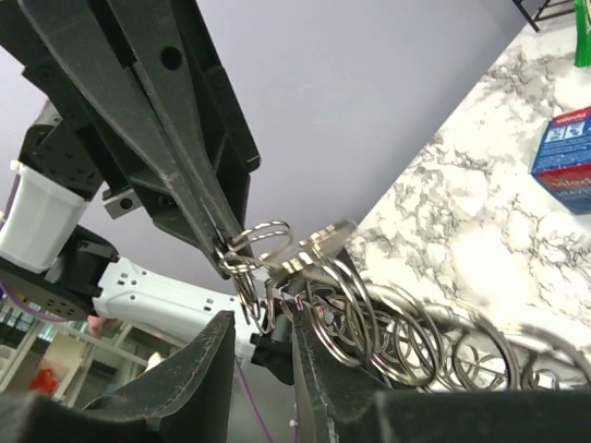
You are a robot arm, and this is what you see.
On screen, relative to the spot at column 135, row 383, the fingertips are higher.
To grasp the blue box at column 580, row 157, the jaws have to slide right.
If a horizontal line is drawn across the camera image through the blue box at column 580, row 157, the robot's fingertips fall below it.
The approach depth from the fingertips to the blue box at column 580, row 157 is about 20.2cm.
